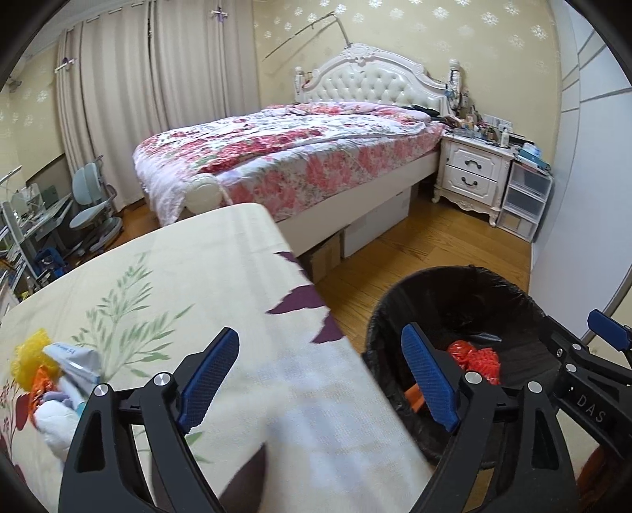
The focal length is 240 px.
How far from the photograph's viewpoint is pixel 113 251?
0.275 m

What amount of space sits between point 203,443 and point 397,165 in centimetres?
123.1

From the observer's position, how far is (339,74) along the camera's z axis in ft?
6.135

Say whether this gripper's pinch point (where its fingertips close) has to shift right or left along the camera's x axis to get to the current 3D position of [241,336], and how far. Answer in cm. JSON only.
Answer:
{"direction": "left", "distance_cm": 5.6}

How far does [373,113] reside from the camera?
1.381 meters

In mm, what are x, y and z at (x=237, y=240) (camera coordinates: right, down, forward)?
(-92, -28, 268)

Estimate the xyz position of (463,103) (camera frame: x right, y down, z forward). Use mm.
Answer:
(1143, -1270, 1327)

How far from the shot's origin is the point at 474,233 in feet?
4.358

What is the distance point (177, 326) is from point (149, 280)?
0.291ft

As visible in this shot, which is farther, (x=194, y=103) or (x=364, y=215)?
(x=194, y=103)

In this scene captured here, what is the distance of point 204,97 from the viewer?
6.789 ft

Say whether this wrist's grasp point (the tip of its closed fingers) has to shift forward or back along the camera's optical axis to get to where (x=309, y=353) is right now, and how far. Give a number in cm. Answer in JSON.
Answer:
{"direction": "forward", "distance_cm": 2.9}

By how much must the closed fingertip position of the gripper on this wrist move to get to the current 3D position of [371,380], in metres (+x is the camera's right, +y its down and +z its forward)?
(0.036, 0.042, 0.016)

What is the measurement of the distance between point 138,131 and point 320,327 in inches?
111.54

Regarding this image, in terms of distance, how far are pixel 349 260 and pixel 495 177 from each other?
3.778 feet

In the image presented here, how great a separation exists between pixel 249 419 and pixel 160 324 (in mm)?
118

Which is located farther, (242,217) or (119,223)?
(119,223)

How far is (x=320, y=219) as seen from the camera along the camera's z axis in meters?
0.864

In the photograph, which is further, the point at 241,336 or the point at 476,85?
the point at 476,85

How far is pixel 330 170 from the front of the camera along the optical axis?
0.778m

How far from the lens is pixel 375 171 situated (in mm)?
970

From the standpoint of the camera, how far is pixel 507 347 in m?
0.260

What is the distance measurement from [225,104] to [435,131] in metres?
2.392

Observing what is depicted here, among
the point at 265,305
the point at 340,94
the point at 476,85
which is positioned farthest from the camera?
the point at 340,94

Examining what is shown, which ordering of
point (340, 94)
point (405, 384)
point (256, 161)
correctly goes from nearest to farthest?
point (405, 384) < point (256, 161) < point (340, 94)

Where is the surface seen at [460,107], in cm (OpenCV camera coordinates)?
(112.7, -124.5, 136.2)

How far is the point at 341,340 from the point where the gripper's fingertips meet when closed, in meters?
0.047
